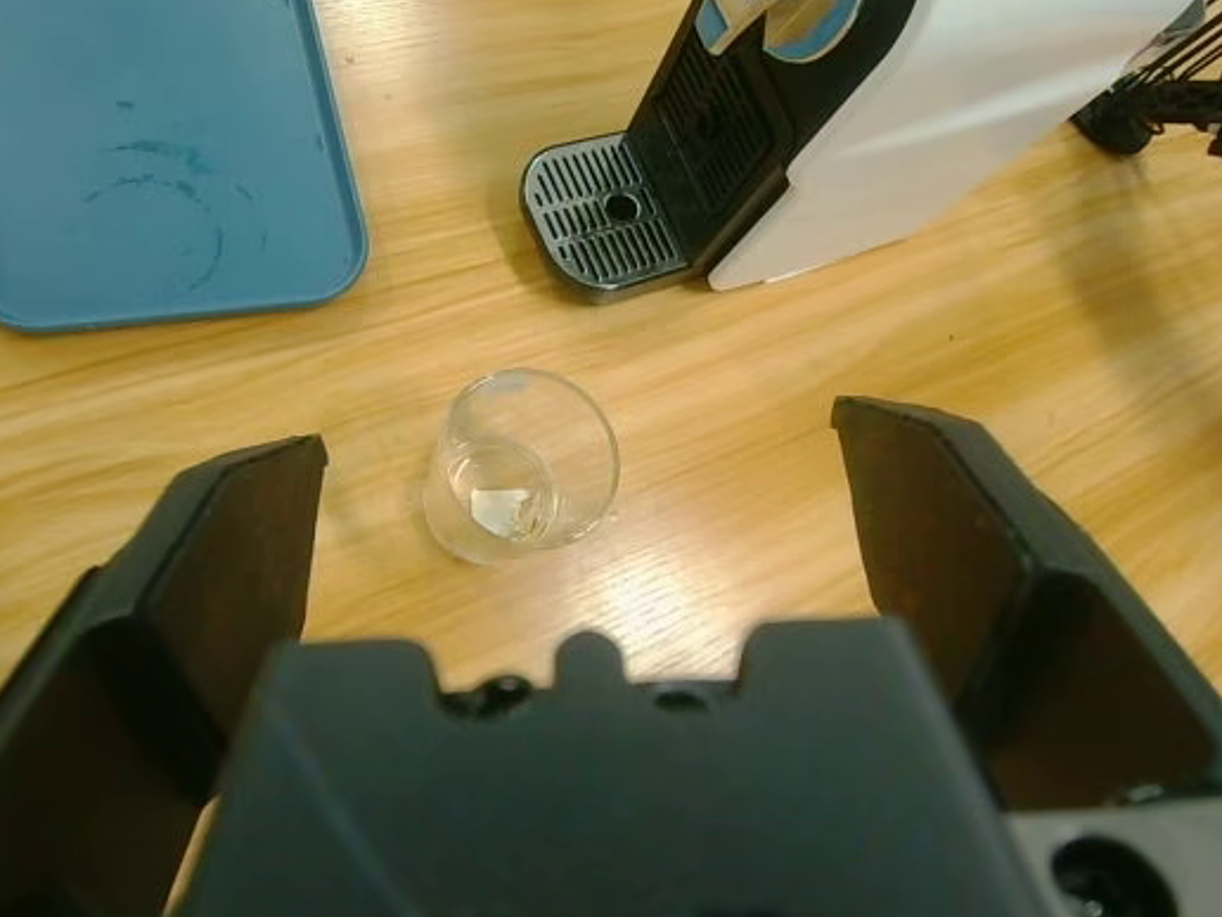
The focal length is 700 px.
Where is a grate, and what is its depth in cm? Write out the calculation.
Pixel: (602, 226)
Edge pixels: (563, 144), (629, 286)
Size in pixels = sqrt((629 - 563)^2 + (286 - 144)^2) = 157 px
Real size ≈ 8.3 cm
Distance from the camera = focal length * real size / size in pixels = 700 * 8.3 / 157 = 37.0 cm
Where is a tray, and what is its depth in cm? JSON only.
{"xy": [143, 167], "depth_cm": 32.5}
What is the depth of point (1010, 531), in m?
0.078
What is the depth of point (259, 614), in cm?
9.9
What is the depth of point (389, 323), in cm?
34.8
